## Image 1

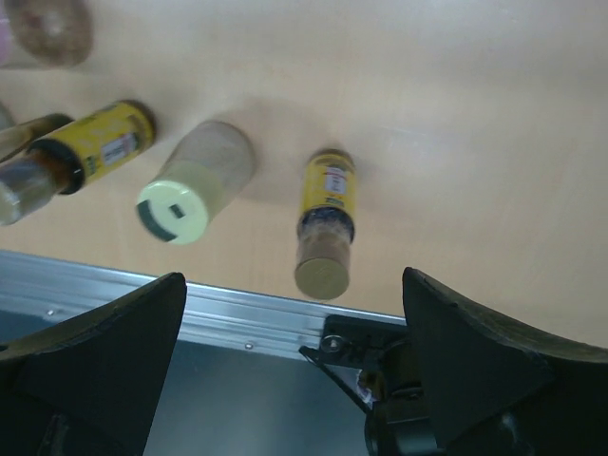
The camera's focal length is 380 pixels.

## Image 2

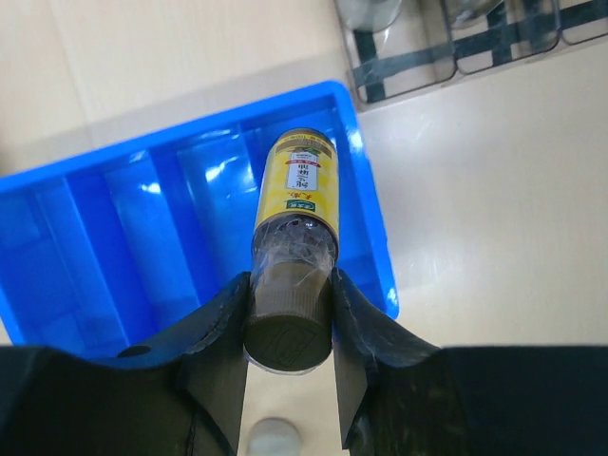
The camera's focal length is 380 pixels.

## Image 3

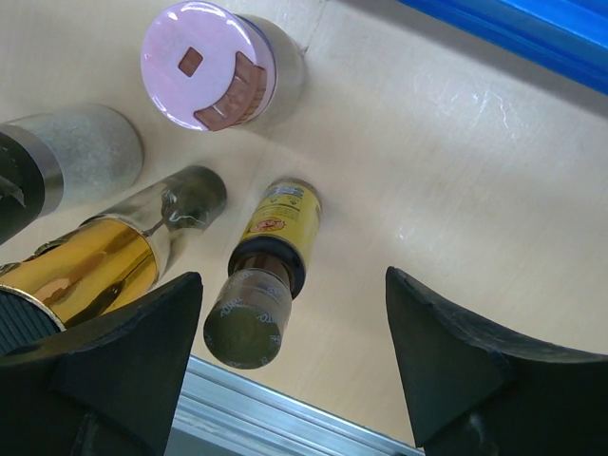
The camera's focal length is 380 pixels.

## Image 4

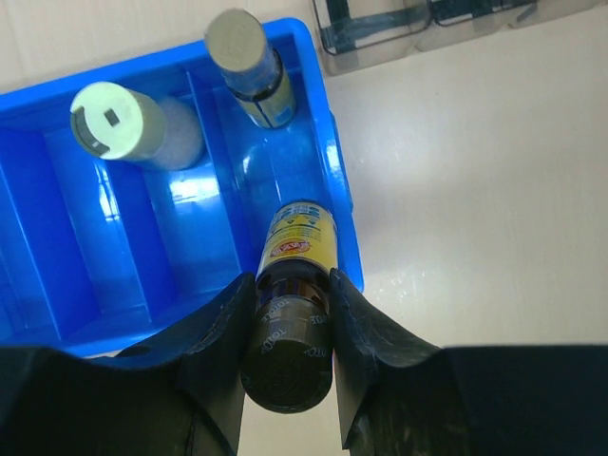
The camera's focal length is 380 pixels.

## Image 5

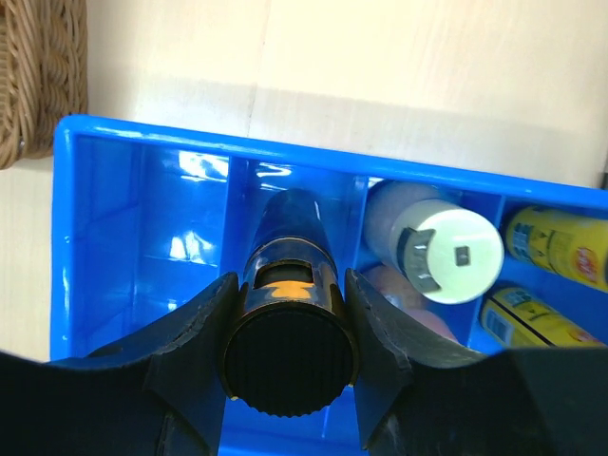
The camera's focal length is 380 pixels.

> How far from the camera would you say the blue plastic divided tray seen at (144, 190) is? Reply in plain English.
Looks like 28.2cm.
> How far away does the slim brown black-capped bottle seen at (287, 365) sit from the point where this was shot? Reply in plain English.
It's roughly 10.4cm from the lens.
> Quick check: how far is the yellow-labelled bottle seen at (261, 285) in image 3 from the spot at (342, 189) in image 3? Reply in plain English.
I get 13.9cm.
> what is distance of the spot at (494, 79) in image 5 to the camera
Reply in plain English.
The spot at (494, 79) in image 5 sits about 26.6cm away.
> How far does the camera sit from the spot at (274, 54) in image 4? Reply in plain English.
Looks like 20.7cm.
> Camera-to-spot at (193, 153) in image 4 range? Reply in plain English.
Depth: 31.4cm.
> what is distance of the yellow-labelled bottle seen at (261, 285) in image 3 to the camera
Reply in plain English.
Maybe 13.8cm.
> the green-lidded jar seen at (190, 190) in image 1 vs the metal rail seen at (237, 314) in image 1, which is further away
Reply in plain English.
Looks like the metal rail.
